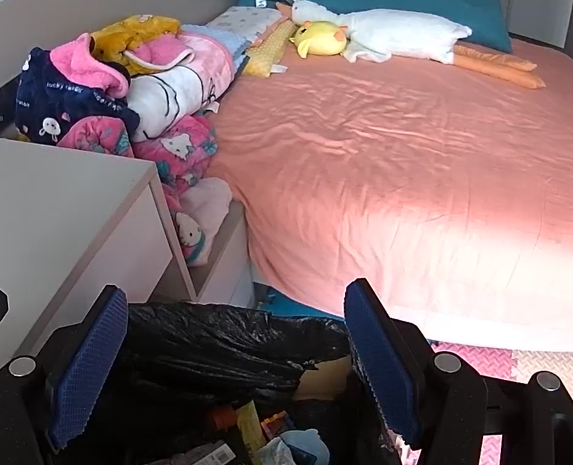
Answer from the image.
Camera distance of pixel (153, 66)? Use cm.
79.2 centimetres
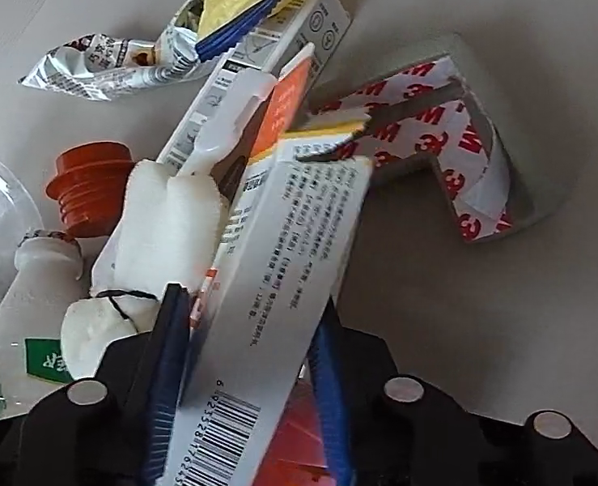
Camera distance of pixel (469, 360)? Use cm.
13.6 centimetres
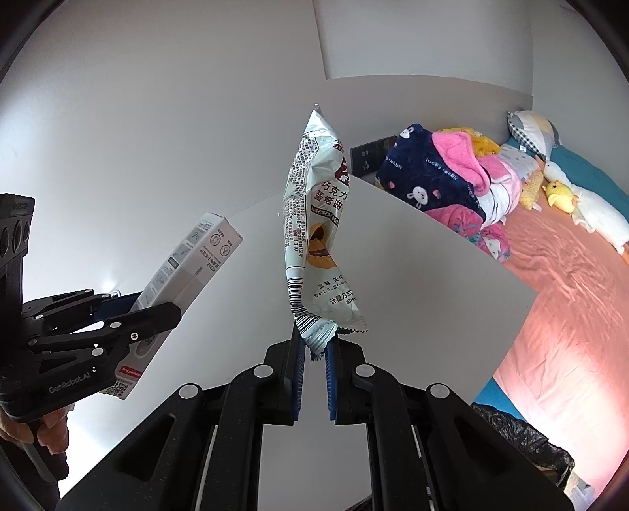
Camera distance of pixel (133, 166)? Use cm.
30.2 centimetres
